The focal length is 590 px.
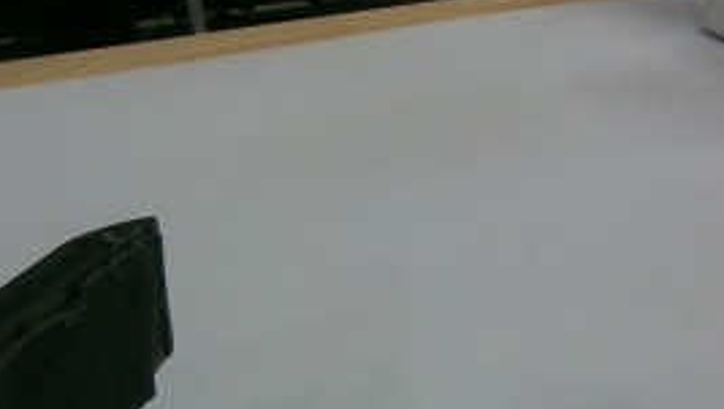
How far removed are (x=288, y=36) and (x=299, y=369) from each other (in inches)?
13.50

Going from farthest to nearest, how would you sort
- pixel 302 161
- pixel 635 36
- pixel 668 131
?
pixel 635 36, pixel 668 131, pixel 302 161

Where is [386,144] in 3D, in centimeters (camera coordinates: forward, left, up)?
(31.3, -1.3, 3.2)

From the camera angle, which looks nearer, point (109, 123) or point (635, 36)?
point (109, 123)

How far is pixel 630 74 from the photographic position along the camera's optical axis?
385 mm

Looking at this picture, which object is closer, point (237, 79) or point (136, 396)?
point (136, 396)

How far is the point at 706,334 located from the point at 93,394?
21.2cm

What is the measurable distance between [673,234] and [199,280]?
0.669 ft

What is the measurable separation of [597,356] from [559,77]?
0.230 m

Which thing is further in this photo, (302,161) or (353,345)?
(302,161)

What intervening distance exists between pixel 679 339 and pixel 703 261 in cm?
5.1

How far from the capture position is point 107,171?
293 millimetres

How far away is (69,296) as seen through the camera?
68 mm

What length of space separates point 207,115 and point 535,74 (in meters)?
0.209

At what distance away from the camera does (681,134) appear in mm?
323

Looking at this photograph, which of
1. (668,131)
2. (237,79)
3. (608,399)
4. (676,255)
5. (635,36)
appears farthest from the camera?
(635,36)

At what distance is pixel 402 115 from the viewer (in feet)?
1.110

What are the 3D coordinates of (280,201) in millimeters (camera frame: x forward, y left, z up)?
(273, 37, 1)

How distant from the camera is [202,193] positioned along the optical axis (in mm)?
278

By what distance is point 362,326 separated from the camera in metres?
0.213

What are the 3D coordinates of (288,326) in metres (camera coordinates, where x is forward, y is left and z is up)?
(0.213, 0.026, -0.044)

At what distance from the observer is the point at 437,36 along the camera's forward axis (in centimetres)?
43.2

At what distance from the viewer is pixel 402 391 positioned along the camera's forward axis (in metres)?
0.191
